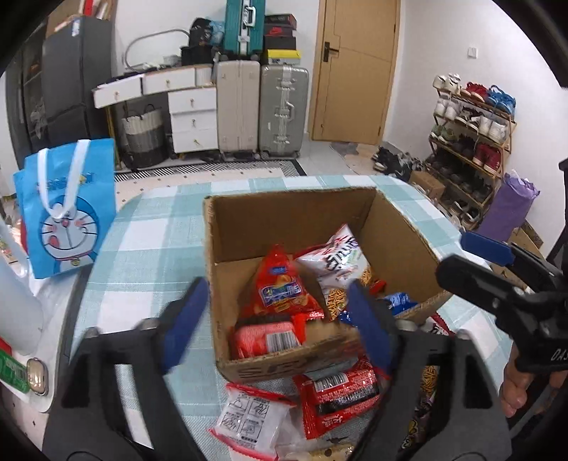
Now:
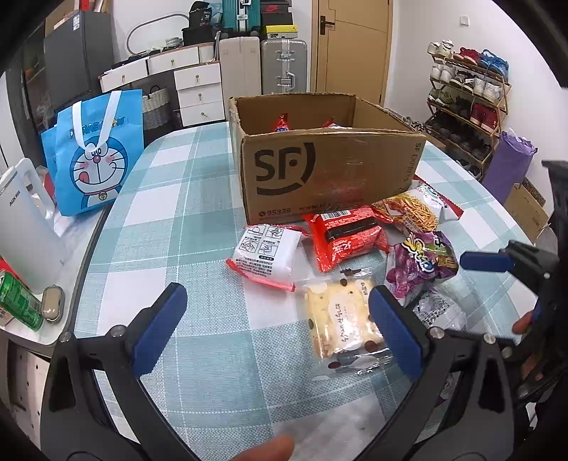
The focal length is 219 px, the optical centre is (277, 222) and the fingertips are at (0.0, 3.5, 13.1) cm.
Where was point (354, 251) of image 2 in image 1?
[345, 421]
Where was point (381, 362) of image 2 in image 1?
out of view
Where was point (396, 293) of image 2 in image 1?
out of view
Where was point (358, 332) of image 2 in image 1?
out of view
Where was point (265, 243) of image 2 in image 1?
[247, 422]
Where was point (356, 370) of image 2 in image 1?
out of view
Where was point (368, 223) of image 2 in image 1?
[365, 393]
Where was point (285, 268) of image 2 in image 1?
[268, 450]
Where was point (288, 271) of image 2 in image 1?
[271, 453]
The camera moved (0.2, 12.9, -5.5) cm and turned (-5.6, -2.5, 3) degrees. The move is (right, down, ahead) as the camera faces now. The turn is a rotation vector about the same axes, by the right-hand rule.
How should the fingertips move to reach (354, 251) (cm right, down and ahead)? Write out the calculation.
Same point in image 1: (345, 421)
Lens distortion: too large to triangulate
Depth by eye ≈ 18.4 cm
Right of the camera ≈ 6.8 cm
Down from the camera ≈ 2.6 cm
Offset = (right, down, depth) - fingertips = (6.8, 2.6, 18.4) - (0.0, 3.5, 13.1) = (6.8, -0.9, 5.3) cm
If I closed now, would that point be between the fingertips? no
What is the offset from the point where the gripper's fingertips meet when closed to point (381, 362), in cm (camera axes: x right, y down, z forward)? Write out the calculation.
Same point in image 1: out of view, so can't triangulate
Depth by eye ≈ 11.9 cm
Right of the camera ≈ 7.4 cm
Down from the camera ≈ 10.1 cm
Offset = (right, down, depth) - fingertips = (7.4, 10.1, 11.9) - (0.0, 3.5, 13.1) = (7.4, 6.6, -1.2) cm
If I closed now, would that point be between the fingertips? no
